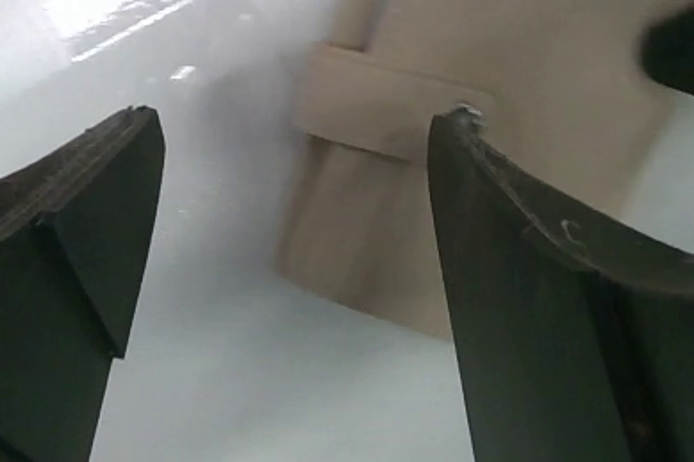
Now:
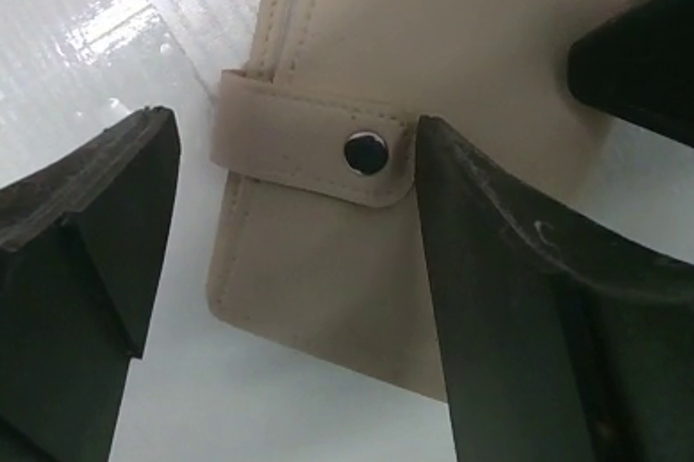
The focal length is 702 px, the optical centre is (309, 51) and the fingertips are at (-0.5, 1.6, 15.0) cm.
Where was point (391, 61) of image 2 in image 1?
[478, 37]
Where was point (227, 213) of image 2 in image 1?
[305, 174]
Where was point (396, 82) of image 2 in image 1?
[482, 57]
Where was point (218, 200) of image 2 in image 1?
[292, 162]
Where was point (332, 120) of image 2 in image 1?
[420, 89]
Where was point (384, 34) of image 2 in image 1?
[473, 11]
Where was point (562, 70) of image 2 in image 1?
[637, 50]
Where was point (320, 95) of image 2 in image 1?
[407, 66]
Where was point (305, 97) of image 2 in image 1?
[392, 67]
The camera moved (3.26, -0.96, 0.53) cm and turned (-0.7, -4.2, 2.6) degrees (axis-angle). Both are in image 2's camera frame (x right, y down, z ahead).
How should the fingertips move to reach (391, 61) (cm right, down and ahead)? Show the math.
Same point in image 1: (478, 37)
Lens distortion: small
Corrected for the turn = (478, 37) rotated by (0.7, 4.2, -2.6) degrees = (533, 19)
Shift in x = 533 - 391 = 142 px
Pixels from centre = 533 - 309 = 224 px
Depth = (focal length * move right - pixels from centre * move ahead) / shift = (702 * 3.26 - 224 * 0.53) / 142 = (2288.52 - 118.72) / 142 = 2169.8 / 142 = 15.3 cm
Right of the camera = (x - centre x) * depth / focal length = (391 - 309) * 15.3 / 702 = 1.8 cm
Down from the camera = (y - centre y) * depth / focal length = (61 - 51) * 15.3 / 702 = 0.2 cm
From the fingertips = (right, down, depth) - fingertips = (1.8, 0.2, 15.3) - (-0.5, 1.6, 15.0) = (2.3, -1.4, 0.3) cm
Between the fingers? maybe
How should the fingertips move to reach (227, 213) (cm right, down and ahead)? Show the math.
Same point in image 1: (305, 174)
Lens distortion: small
Corrected for the turn = (305, 174) rotated by (0.7, 4.2, -2.6) degrees = (362, 164)
Shift in x = 362 - 227 = 135 px
Pixels from centre = 362 - 309 = 53 px
Depth = (focal length * move right - pixels from centre * move ahead) / shift = (702 * 3.26 - 53 * 0.53) / 135 = (2288.52 - 28.09) / 135 = 2260.43 / 135 = 16.7 cm
Right of the camera = (x - centre x) * depth / focal length = (227 - 309) * 16.7 / 702 = -2.0 cm
Down from the camera = (y - centre y) * depth / focal length = (213 - 51) * 16.7 / 702 = 3.9 cm
From the fingertips = (right, down, depth) - fingertips = (-2.0, 3.9, 16.7) - (-0.5, 1.6, 15.0) = (-1.5, 2.3, 1.7) cm
Between the fingers? no
